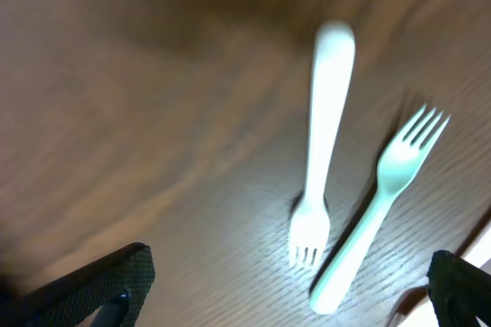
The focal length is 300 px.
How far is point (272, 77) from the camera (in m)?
0.179
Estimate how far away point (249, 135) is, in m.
0.189
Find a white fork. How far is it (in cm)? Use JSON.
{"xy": [334, 55], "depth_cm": 16.7}
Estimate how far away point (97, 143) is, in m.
0.195
